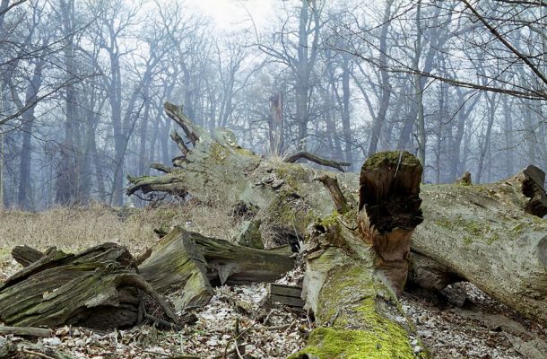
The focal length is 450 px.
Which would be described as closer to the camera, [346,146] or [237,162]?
[237,162]

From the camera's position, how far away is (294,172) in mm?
8195

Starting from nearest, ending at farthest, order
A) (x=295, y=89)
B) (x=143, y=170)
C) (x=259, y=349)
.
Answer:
(x=259, y=349), (x=295, y=89), (x=143, y=170)

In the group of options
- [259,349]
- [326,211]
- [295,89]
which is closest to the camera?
[259,349]

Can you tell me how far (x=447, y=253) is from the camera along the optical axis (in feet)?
15.8

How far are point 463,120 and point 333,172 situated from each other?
23.9m

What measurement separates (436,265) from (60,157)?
27.2 metres

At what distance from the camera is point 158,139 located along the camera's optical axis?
146 ft

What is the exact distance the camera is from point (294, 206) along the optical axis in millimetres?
7578

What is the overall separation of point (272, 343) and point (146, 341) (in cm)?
97

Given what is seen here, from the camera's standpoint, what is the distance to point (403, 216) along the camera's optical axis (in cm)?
331

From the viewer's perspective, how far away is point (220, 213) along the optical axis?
8852 mm

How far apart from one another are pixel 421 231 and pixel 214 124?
119 ft

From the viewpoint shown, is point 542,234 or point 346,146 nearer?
point 542,234

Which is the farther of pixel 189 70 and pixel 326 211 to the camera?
pixel 189 70

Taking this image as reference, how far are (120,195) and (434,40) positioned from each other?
21.6 metres

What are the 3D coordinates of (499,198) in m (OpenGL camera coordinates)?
(2.88, -0.25, -5.66)

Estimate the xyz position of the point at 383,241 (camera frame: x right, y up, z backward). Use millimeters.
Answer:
(885, -502, -3588)

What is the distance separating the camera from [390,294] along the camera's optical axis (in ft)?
10.8

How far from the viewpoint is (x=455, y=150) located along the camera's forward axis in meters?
28.5

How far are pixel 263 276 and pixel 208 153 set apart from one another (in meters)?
5.38

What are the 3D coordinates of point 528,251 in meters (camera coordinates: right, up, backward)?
(2.28, -0.65, -3.98)

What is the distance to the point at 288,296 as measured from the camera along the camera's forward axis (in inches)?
181
